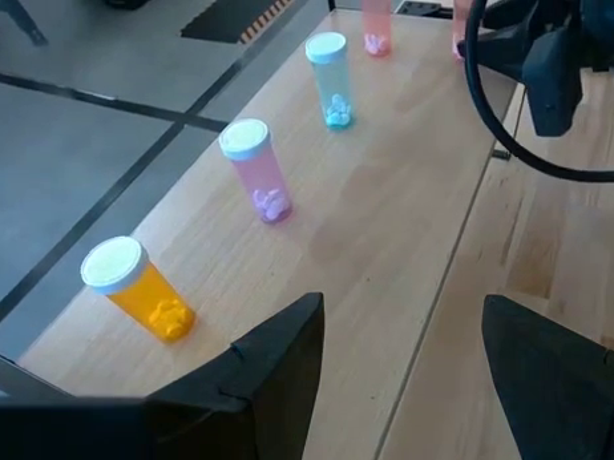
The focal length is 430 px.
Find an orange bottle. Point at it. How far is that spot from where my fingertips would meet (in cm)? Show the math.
Where the fingertips would meet: pixel (412, 315), depth ≈ 11.0 cm
Orange bottle: pixel (120, 271), depth ≈ 18.0 cm
Ahead = object depth - fingertip depth = 18.0 - 11.0 = 7.0 cm
Right of the fingertips ≈ -11.6 cm
Down from the fingertips ≈ -0.6 cm
Distance = sqrt(ahead^2 + right^2 + down^2) = sqrt(7.0^2 + (-11.6)^2 + (-0.6)^2) = 13.6 cm
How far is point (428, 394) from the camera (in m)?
0.342
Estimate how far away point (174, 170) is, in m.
1.809
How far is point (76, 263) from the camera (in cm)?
155.8
